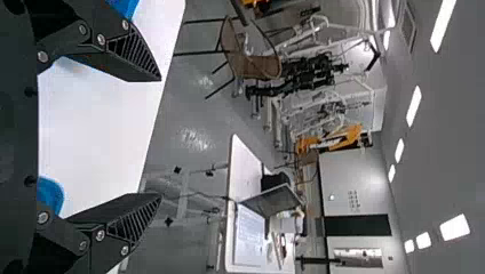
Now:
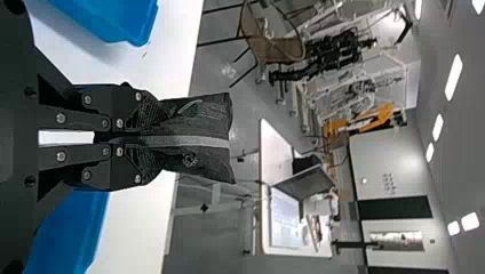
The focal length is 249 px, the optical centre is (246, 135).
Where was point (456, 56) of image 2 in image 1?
[417, 87]
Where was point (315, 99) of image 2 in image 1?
[289, 116]
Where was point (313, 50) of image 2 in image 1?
[290, 70]
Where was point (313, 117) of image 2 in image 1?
[287, 133]
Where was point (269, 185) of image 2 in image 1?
[236, 202]
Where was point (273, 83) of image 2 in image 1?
[250, 98]
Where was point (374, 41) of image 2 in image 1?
[346, 66]
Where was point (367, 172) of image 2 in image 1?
[335, 190]
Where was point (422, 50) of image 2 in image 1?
[388, 79]
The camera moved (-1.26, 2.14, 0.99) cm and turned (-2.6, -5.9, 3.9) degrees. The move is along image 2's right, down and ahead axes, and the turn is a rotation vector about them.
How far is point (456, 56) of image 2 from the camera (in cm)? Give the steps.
In image 1: (417, 87)
Lens distortion: small
With the camera's turn undone = (417, 87) rotated by (2.6, 5.9, -3.9) degrees = (456, 57)
Shift in y = 57 - 56 = 1 px, too small to triangulate
Depth by eye: about 425.1 cm
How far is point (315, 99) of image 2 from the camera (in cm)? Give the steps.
In image 1: (289, 116)
Lens distortion: small
With the camera's turn undone = (289, 116) rotated by (2.6, 5.9, -3.9) degrees = (314, 100)
Shift in x = 314 - 315 = -1 px, too small to triangulate
Depth by eye: about 503.8 cm
